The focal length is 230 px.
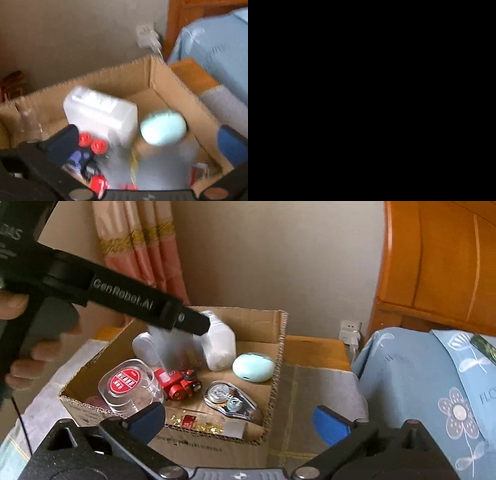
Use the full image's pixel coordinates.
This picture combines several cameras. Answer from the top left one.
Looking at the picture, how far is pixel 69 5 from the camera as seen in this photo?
2.466 feet

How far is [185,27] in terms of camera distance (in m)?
0.73

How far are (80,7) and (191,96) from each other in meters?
0.65

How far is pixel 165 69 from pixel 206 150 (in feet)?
0.41

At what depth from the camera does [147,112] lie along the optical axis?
13.37 inches

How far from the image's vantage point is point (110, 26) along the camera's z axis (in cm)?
87.6

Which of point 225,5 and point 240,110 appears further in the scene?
point 225,5

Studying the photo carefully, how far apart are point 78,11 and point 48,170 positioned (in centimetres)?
79.5

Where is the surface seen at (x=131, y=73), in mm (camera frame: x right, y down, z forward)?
(12, -39, 336)

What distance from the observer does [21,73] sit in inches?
33.39

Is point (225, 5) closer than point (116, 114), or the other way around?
point (116, 114)

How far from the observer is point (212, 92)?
1.233 feet

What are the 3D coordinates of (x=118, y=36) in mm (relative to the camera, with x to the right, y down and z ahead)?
(-24, -262, 923)

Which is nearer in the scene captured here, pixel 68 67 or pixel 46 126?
pixel 46 126

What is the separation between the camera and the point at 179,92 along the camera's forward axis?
29.6cm

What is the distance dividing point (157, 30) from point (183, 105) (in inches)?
28.70

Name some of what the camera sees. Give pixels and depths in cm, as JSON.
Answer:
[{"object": "blurred grey figurine", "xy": [160, 164], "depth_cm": 27.3}]

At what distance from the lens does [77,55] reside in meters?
0.92
